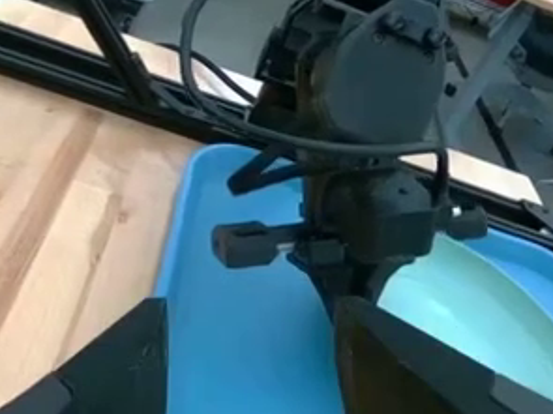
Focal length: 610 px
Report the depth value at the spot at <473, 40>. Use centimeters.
approx. 381.9 cm
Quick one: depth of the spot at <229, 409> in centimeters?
approx. 39.6 cm
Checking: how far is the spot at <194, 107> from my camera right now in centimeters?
approx. 62.2 cm
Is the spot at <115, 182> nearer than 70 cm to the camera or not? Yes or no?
yes
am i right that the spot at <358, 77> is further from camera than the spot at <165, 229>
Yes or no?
no
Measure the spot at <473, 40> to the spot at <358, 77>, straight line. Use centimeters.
approx. 379.2 cm
